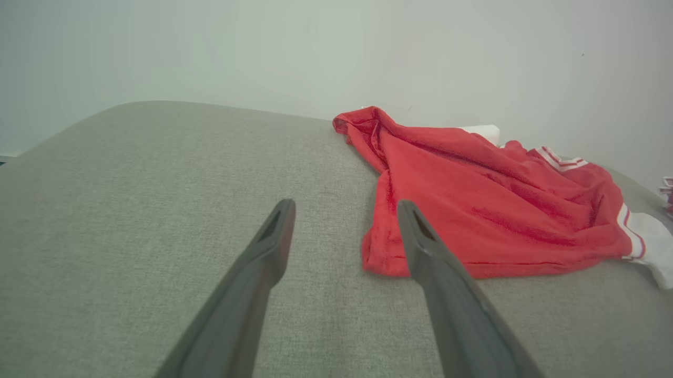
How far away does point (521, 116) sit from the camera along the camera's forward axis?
2.202 ft

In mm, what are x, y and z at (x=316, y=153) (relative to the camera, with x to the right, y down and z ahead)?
(-26, -59, 326)

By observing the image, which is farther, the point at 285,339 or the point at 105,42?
the point at 105,42

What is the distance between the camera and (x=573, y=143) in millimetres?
724

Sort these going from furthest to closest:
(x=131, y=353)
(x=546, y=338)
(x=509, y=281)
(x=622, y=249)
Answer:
(x=622, y=249)
(x=509, y=281)
(x=546, y=338)
(x=131, y=353)

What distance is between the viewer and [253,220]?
223 mm

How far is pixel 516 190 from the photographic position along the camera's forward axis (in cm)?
29.5

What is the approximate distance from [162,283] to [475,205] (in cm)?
28.6

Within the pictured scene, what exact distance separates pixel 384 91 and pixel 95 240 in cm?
59.9

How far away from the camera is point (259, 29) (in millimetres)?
532

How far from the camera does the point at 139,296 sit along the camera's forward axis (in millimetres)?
165

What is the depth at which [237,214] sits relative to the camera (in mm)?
226

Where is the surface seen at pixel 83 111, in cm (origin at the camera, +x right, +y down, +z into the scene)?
(-62.0, -21.5, 59.6)

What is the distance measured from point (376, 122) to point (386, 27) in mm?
308

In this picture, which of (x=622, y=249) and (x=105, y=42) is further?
(x=105, y=42)

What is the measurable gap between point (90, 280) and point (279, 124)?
289 mm

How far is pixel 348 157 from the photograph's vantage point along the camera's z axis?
1.075ft

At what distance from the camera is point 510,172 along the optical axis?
0.297 m

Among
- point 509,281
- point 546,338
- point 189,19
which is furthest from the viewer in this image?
point 189,19

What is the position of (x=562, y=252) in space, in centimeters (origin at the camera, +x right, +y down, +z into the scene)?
(21.1, 5.0, 23.4)

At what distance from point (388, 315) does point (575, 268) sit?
7.75 inches

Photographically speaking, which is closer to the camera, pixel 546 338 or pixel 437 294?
pixel 437 294

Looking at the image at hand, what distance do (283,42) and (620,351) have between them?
677 mm
